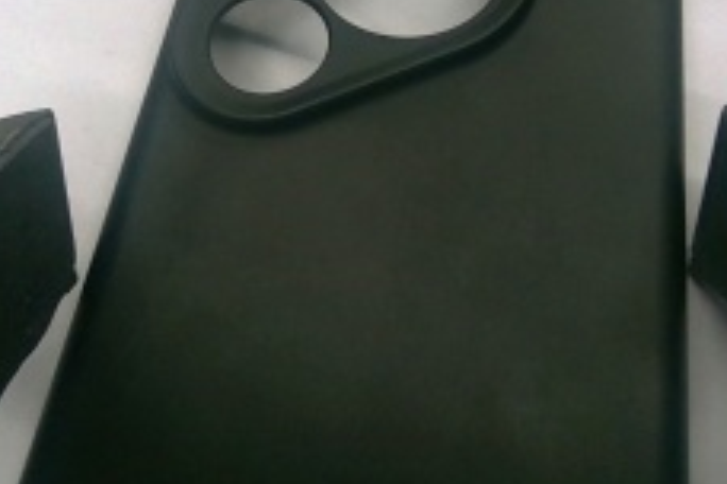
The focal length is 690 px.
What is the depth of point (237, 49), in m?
0.109
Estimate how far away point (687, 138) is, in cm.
10.0
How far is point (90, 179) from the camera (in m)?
0.104
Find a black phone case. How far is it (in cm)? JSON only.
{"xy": [374, 351], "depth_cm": 8.2}
